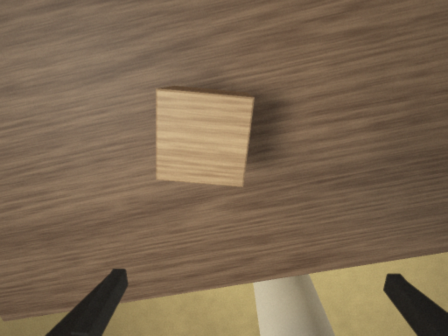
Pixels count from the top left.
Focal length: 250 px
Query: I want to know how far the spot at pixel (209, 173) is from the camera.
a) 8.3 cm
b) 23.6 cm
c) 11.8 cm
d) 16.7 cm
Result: d)
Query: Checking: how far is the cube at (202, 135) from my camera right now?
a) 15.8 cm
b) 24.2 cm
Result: a)
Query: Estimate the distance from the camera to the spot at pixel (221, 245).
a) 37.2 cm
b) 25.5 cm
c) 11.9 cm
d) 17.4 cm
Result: b)
